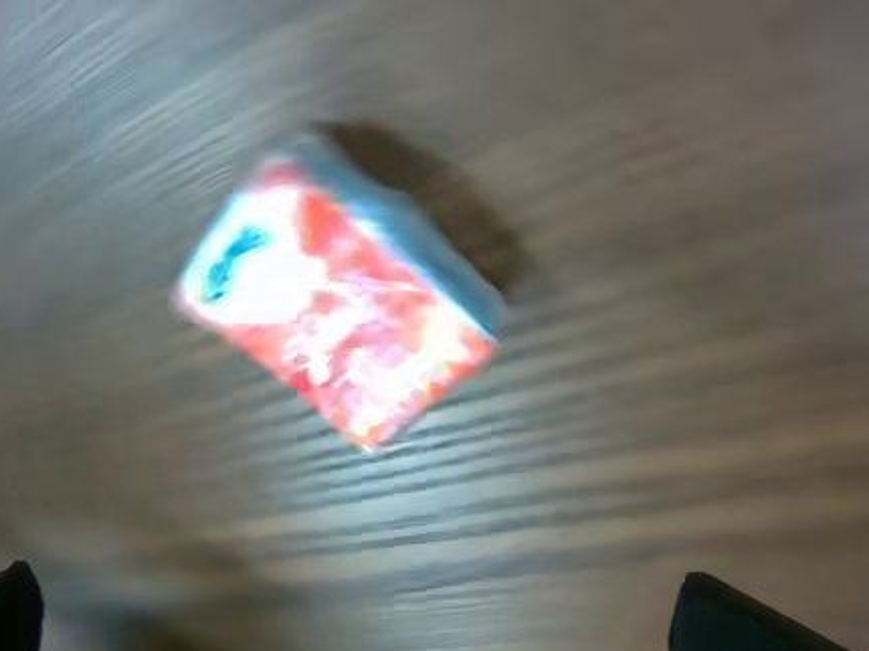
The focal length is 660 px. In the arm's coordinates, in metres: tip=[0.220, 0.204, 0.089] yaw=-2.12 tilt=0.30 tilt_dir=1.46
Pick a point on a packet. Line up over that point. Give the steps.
Packet: pixel (338, 304)
Going straight down, the gripper lands at: (438, 364)
Gap right in the picture ≈ -0.025 m
Gap up in the picture ≈ 0.012 m
Picture right, in the arm's axes = (cos(yaw), sin(yaw)) = (cos(-2.12), sin(-2.12)) = (-0.522, -0.853)
Picture up, in the arm's axes = (-sin(yaw), cos(yaw)) = (0.853, -0.522)
Move = gap right × picture right + gap up × picture up = -0.025 × (-0.522, -0.853) + 0.012 × (0.853, -0.522) = (0.023, 0.015) m
Target = tip + move = (0.220, 0.204) + (0.023, 0.015) = (0.243, 0.219) m
Distance to move = √(0.023² + 0.015²) = 0.027 m
Lined up already (within 0.02 m)? 0.027 ≥ 0.02, so no
